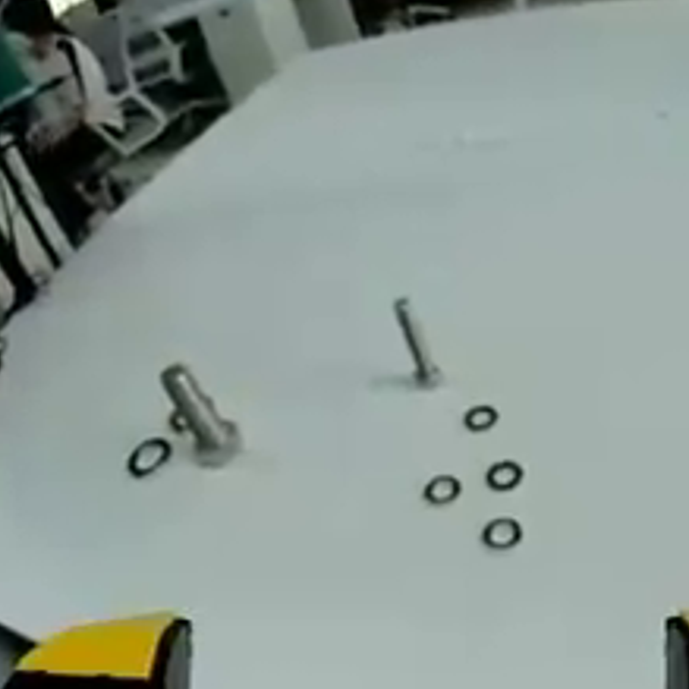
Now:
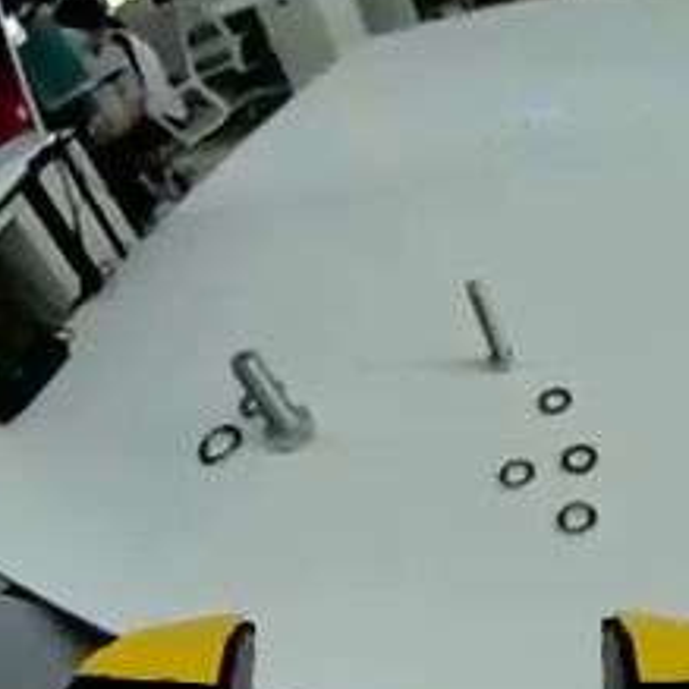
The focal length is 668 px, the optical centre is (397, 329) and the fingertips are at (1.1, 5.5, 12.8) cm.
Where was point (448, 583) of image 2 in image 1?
[375, 598]
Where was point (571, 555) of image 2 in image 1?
[495, 571]
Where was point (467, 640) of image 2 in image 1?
[396, 654]
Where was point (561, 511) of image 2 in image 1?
[486, 527]
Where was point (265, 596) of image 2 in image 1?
[202, 604]
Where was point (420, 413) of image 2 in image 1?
[347, 429]
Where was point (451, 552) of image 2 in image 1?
[378, 567]
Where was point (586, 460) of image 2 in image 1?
[511, 477]
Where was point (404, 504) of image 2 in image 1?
[331, 519]
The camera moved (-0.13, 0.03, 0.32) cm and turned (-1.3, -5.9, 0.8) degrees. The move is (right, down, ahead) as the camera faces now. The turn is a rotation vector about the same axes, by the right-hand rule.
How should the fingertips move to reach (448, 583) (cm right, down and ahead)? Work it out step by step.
In image 1: (375, 598)
Lens distortion: too large to triangulate
Estimated depth ≈ 29.9 cm
Right of the camera ≈ 2.4 cm
Down from the camera ≈ 12.0 cm
From the fingertips = (right, down, depth) - fingertips = (2.4, 12.0, 29.9) - (1.1, 5.5, 12.8) = (1.3, 6.5, 17.1) cm
Would closing now pinch that exact spot? no
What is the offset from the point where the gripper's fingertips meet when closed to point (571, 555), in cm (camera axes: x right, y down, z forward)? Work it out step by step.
In image 1: (495, 571)
Lens distortion: too large to triangulate
Estimated depth ≈ 28.7 cm
Right of the camera ≈ 8.0 cm
Down from the camera ≈ 10.4 cm
From the fingertips = (right, down, depth) - fingertips = (8.0, 10.4, 28.7) - (1.1, 5.5, 12.8) = (6.9, 4.9, 15.9) cm
Would closing now pinch that exact spot? no
